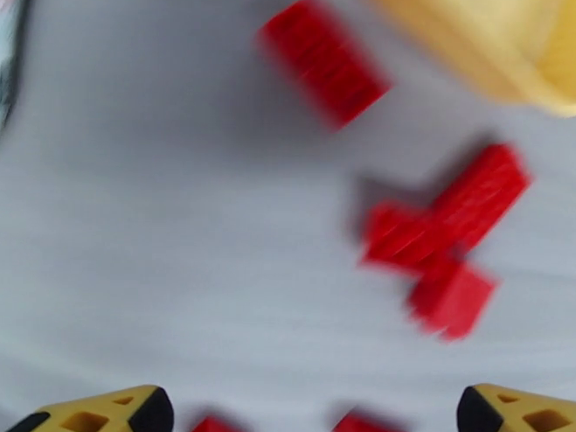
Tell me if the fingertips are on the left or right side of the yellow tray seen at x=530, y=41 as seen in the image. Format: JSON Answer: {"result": "left"}
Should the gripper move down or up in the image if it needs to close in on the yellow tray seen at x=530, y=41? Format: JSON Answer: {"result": "up"}
